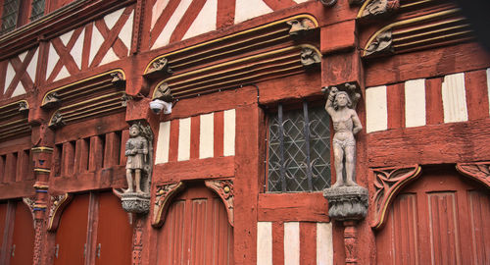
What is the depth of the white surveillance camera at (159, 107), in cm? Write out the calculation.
Edges: (149, 105), (172, 108)
Actual size ~ 27.2 cm
Apparent size = sqrt((172 - 149)**2 + (108 - 105)**2) = 23 px
Focal length ~ 470 px
Distance = focal length * actual size / apparent size = 470 * 27.2 / 23 = 555.8 cm
